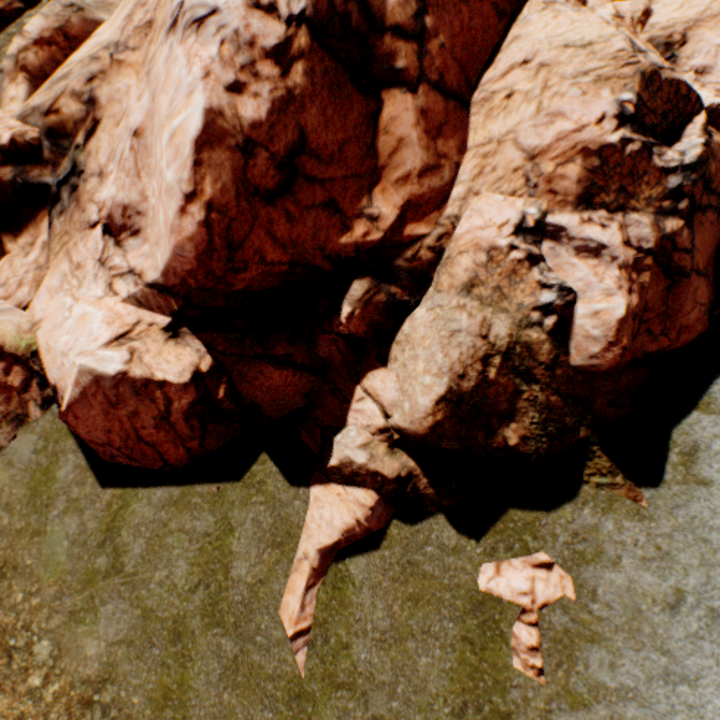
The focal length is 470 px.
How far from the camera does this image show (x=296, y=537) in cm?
1078

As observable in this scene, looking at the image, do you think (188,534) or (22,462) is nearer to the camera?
(188,534)

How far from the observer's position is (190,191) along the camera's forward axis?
8868mm

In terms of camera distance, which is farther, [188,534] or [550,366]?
[188,534]

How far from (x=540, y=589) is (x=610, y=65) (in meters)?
9.97

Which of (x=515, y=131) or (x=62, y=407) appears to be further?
(x=62, y=407)

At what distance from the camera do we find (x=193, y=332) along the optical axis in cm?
1156

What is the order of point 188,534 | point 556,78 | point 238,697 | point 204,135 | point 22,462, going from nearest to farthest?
point 204,135 → point 556,78 → point 238,697 → point 188,534 → point 22,462

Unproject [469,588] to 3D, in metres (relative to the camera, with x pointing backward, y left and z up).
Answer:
(-9.81, -2.16, -4.61)

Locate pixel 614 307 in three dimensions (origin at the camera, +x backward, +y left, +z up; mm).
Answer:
(-8695, -4427, 929)

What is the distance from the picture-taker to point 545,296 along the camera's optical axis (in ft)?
30.1

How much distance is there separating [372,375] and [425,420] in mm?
1981

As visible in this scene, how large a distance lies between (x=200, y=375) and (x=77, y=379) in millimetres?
3194

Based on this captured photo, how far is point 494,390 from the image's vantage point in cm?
937

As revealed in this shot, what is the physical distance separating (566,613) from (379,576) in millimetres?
3589

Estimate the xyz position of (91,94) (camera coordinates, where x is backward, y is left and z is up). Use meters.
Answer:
(-14.15, 8.57, 8.46)

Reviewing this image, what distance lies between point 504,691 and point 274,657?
4.70 meters

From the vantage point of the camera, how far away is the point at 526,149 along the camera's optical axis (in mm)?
9554

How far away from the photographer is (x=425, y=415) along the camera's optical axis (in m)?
9.26

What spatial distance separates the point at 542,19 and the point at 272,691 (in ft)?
51.2

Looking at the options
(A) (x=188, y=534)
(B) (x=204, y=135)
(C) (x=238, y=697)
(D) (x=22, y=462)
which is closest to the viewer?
(B) (x=204, y=135)

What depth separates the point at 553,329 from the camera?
9.15 meters

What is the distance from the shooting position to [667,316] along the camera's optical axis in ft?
31.6
